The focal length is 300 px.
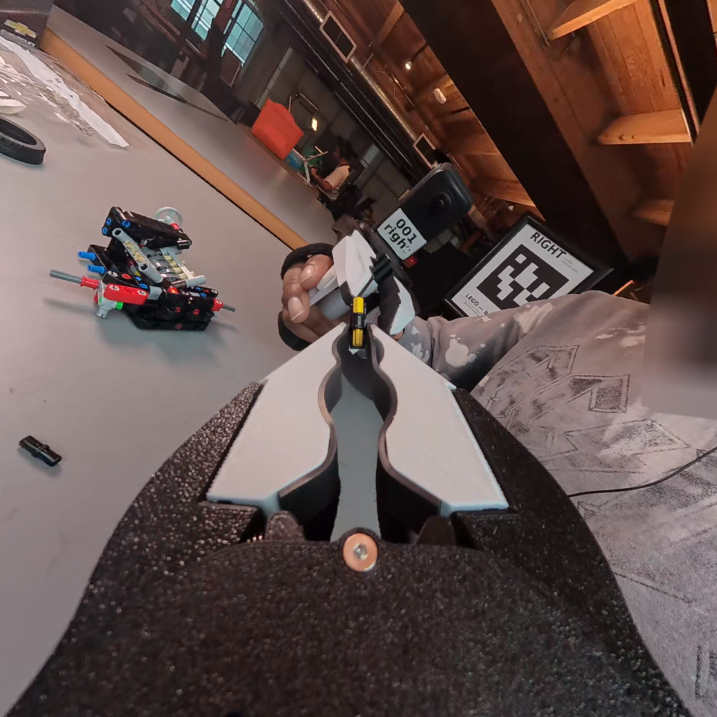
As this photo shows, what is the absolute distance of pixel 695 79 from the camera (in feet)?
6.990

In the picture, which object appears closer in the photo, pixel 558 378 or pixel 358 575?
pixel 358 575

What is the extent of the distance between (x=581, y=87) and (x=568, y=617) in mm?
4932

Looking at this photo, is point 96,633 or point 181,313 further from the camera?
point 181,313

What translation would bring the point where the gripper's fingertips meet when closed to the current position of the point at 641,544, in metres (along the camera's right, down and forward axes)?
(0.182, 0.134, 0.041)

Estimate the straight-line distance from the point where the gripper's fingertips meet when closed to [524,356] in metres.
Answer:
0.278

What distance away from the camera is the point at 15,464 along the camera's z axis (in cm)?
12.5

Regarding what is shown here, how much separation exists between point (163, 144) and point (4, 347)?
0.559 metres

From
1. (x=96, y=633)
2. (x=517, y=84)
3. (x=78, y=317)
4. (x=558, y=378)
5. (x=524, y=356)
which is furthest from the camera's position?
(x=517, y=84)

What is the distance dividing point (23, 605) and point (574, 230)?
541.6 centimetres

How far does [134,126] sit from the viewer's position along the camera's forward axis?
515mm

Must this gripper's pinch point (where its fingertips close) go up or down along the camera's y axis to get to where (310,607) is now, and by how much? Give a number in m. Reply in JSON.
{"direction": "down", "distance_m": 0.052}

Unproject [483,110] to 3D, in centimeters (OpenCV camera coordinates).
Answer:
(143.2, -283.2, 343.9)

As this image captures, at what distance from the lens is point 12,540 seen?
11.0 cm

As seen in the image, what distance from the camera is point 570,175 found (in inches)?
144.88

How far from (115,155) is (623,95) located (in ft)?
15.786

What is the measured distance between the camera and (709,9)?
203.7cm

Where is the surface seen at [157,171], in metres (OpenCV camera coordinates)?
(-0.297, -0.277, 0.446)

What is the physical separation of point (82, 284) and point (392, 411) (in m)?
0.226

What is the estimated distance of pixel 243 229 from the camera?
0.536 meters

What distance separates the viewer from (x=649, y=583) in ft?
0.600

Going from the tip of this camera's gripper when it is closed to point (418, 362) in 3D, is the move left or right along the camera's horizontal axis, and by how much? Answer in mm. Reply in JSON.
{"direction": "right", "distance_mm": 22}

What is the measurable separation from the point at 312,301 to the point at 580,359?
272 millimetres

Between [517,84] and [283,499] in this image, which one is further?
[517,84]

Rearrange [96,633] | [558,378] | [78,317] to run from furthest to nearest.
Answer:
[558,378]
[78,317]
[96,633]

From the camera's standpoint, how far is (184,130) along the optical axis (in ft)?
1.979

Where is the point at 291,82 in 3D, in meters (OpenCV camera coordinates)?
(-1.025, -4.248, 4.627)
